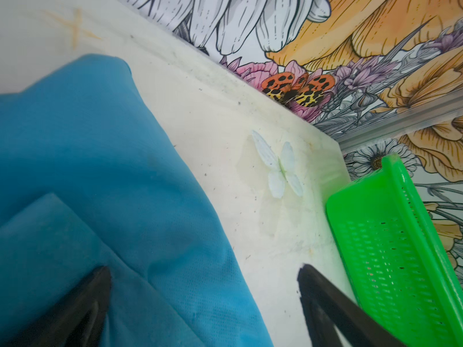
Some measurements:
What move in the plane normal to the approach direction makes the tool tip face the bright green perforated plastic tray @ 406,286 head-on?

right by 239 millimeters / down by 135 millimeters

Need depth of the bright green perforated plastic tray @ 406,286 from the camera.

233 millimeters

